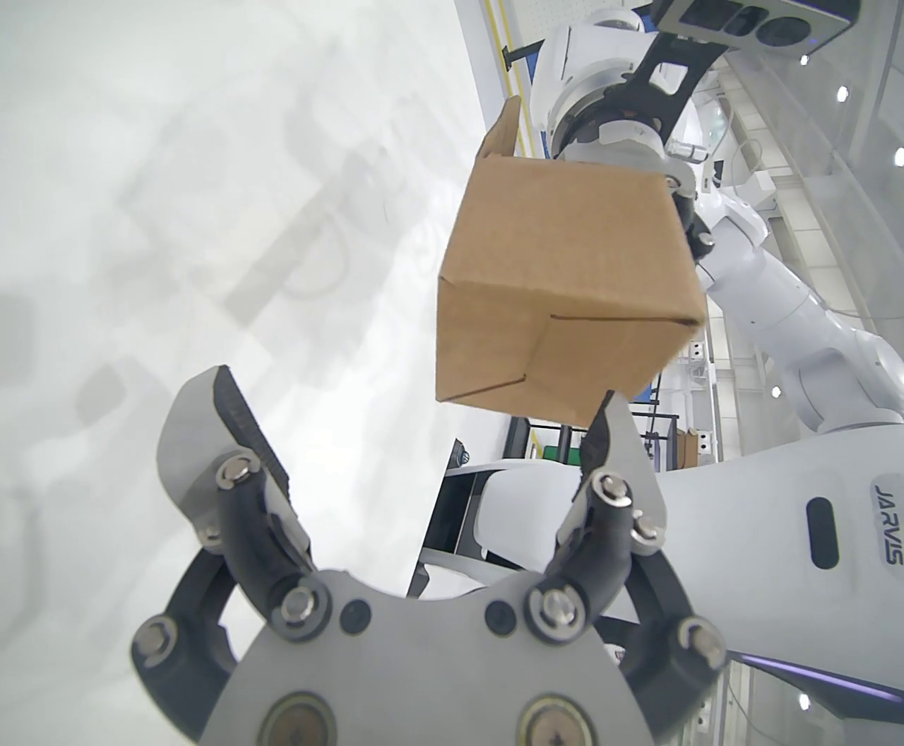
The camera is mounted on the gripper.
Can I get the width of the brown cardboard carton located at (569, 288), in cm?
=> 7.8 centimeters
How far is the brown cardboard carton located at (569, 288) from where the picture was taken, in cm?
=> 9.8 centimeters
